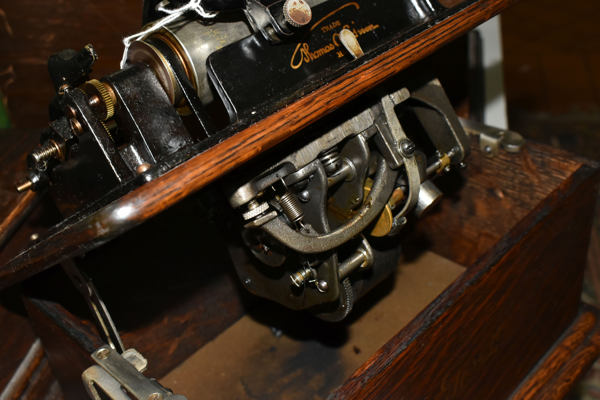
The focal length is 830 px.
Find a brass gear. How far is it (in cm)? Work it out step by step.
Position in the image: (102, 98)
Endpoints: (92, 79), (111, 117)
Apparent span = √((111 - 92)² + (117 - 79)²) = 42 px
Real span ≈ 2.6 cm
Depth = focal length × real span / apparent span = 830 × 2.6 / 42 = 51.4 cm
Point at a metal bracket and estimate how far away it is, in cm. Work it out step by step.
Position in the image: (405, 159)
Endpoints: (389, 95), (402, 224)
Apparent span = √((402 - 389)² + (224 - 95)²) = 130 px
Real span ≈ 8.8 cm
Depth = focal length × real span / apparent span = 830 × 8.8 / 130 = 56.2 cm
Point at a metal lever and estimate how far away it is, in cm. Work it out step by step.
Position in the image: (95, 304)
Endpoints: (67, 258), (122, 352)
Apparent span = √((122 - 67)² + (352 - 258)²) = 109 px
Real span ≈ 7.6 cm
Depth = focal length × real span / apparent span = 830 × 7.6 / 109 = 57.9 cm
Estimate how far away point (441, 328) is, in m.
0.553
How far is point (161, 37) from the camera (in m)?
0.539
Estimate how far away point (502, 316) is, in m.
0.618
